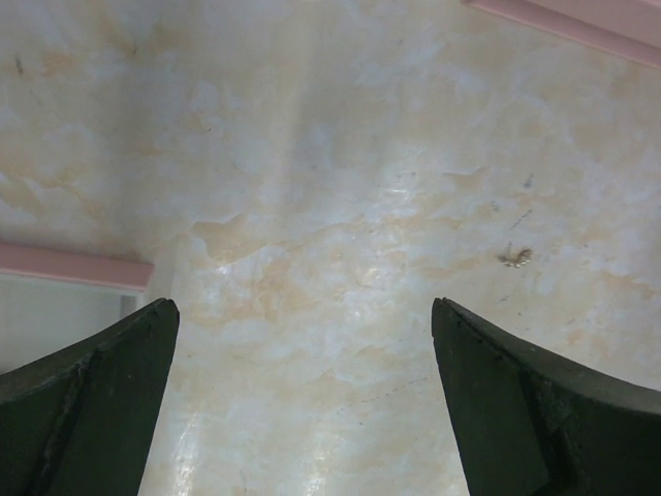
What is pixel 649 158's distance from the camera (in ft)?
0.97

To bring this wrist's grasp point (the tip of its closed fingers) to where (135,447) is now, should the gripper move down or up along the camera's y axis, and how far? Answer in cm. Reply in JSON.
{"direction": "down", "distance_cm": 3.1}

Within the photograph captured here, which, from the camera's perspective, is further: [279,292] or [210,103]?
[279,292]

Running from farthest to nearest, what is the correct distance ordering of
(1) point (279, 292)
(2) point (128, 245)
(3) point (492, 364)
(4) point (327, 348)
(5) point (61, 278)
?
(4) point (327, 348) → (1) point (279, 292) → (2) point (128, 245) → (5) point (61, 278) → (3) point (492, 364)

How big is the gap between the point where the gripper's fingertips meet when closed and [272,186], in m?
0.12

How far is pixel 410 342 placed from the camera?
30.9 cm

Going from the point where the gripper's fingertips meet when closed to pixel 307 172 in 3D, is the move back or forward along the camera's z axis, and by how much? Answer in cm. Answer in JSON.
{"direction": "forward", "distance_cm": 10.5}

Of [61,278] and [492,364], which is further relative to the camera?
[61,278]

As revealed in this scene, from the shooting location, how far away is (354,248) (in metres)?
0.28

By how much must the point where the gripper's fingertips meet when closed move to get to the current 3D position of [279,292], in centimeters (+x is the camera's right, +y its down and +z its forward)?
(-2.2, 0.8, 12.6)

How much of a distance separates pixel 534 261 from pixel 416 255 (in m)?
0.08

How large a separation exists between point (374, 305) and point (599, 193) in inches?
6.41

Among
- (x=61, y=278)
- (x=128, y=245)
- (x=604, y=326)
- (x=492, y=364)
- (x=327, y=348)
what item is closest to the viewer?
(x=492, y=364)

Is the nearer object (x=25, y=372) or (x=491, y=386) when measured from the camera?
(x=25, y=372)

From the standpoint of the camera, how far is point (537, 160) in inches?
11.08

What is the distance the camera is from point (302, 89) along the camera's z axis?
0.24 m

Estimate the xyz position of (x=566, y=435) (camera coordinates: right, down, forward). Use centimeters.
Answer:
(3.8, 3.1, 7.5)

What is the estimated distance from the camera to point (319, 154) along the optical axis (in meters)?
0.25

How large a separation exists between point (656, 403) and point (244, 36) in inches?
8.77

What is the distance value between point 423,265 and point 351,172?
79 millimetres

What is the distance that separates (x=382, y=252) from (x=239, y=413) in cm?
14.5

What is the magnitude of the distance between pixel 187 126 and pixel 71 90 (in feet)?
0.19

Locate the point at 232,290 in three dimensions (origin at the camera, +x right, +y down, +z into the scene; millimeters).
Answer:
(-59, 26, 266)

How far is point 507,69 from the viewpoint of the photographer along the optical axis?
0.26 metres

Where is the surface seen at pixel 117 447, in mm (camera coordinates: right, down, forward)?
(-49, 46, 98)

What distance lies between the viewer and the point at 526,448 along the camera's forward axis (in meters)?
0.09

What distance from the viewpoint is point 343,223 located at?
10.60 inches
